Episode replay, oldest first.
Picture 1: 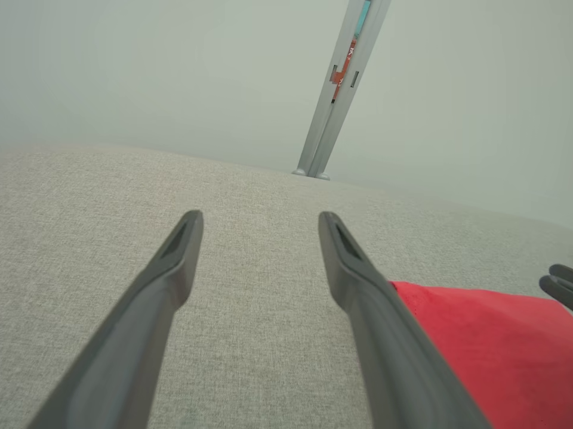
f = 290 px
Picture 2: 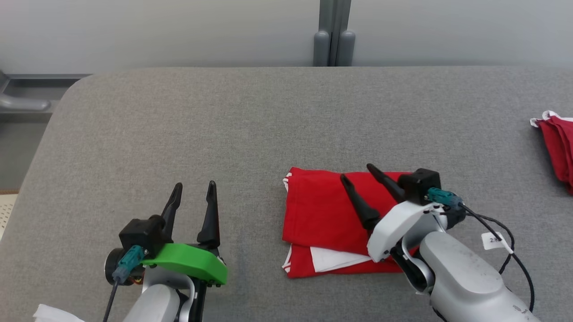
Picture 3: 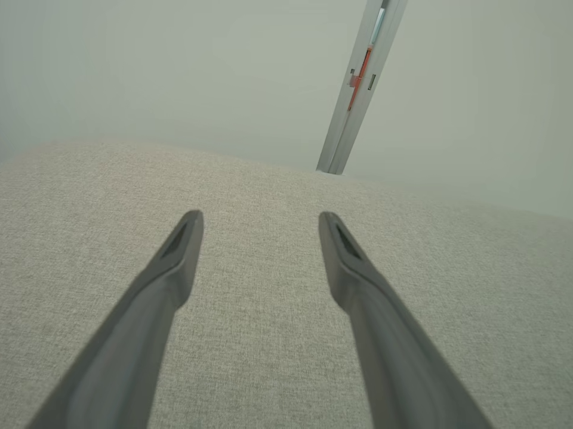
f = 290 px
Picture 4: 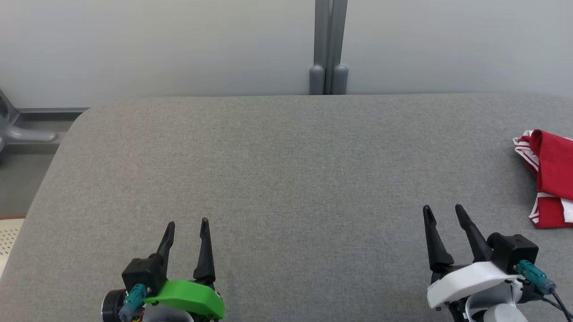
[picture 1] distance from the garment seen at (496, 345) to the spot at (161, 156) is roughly 418 millimetres
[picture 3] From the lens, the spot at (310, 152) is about 784 millimetres away.
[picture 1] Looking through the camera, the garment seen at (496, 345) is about 222 millimetres away.
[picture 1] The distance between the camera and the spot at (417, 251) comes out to 356 millimetres.
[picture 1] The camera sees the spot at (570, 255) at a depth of 482 millimetres.
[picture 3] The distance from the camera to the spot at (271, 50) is 644 millimetres.
